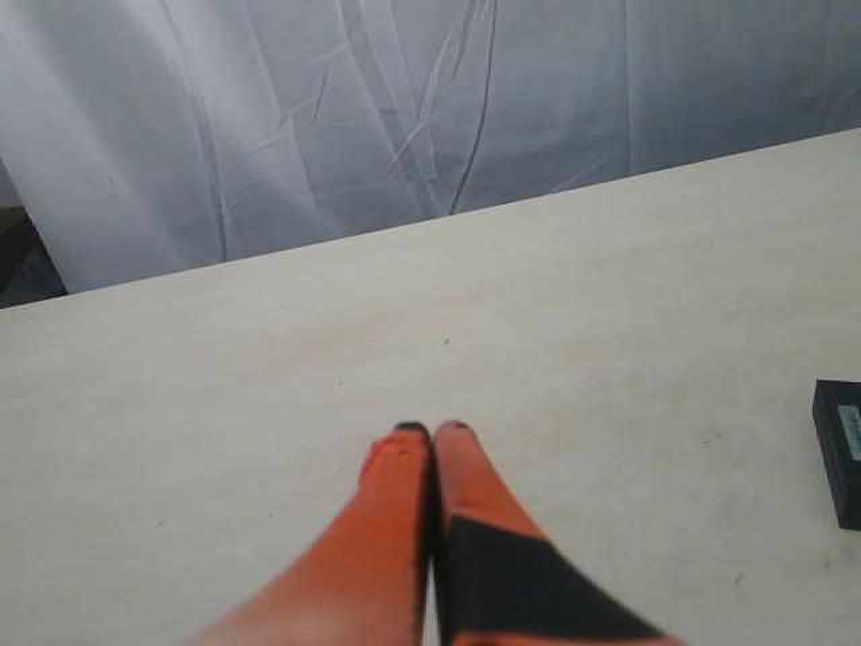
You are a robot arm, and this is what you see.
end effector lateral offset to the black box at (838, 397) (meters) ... right: 0.212
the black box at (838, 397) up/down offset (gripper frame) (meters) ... down: 0.102
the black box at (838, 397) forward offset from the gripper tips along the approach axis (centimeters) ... 20.7
